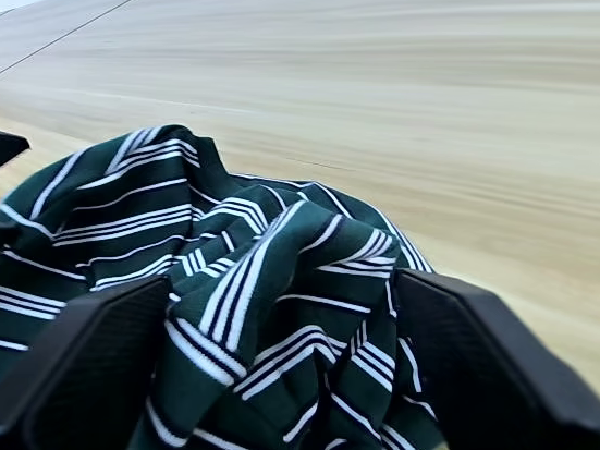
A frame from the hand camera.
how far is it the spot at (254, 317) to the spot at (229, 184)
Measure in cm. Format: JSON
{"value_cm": 12.1}
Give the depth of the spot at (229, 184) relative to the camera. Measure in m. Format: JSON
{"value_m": 0.188}
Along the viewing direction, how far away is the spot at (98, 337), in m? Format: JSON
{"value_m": 0.062}
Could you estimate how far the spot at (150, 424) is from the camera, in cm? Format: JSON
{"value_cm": 7.4}
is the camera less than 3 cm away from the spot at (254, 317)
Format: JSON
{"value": false}
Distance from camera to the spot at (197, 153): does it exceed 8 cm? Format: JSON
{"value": true}
